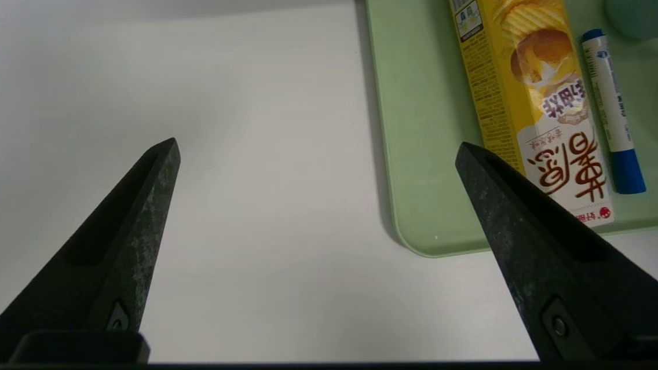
What's the end-to-end length of the blue cap located at 625,163 in cm? Answer in JSON.
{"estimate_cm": 3.7}
